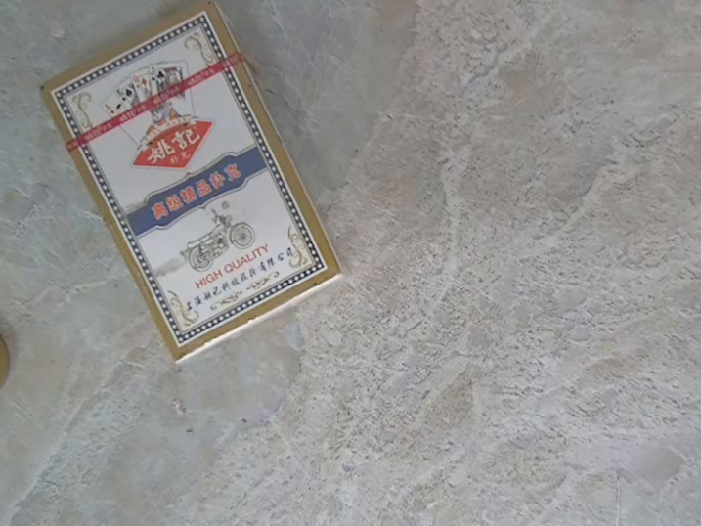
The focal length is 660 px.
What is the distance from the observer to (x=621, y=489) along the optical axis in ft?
0.689

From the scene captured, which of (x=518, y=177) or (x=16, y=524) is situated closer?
(x=518, y=177)

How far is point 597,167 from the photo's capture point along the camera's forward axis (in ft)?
0.685

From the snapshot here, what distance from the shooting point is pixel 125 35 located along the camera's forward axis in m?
0.228

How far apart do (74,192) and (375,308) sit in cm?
10.3

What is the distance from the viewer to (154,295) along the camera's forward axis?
0.691ft

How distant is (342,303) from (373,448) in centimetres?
4.7

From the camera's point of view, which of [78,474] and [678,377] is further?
[78,474]

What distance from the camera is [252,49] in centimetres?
22.3

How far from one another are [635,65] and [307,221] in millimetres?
117

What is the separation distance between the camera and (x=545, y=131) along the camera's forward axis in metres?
0.211

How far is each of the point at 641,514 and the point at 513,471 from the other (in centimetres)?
4.7

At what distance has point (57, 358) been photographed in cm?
23.4

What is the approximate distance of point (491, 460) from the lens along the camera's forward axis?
0.216m

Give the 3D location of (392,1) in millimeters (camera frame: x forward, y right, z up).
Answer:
(217, 15, 79)

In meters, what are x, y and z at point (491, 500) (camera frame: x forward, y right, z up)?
(0.216, 0.049, -0.076)

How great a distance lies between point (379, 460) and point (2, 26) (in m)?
0.178

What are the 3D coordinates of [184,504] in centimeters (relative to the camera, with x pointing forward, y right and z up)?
(22.9, -5.3, -7.6)

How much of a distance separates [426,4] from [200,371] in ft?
0.442

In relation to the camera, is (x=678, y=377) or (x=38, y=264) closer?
(x=678, y=377)

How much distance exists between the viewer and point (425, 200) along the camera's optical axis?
0.711ft
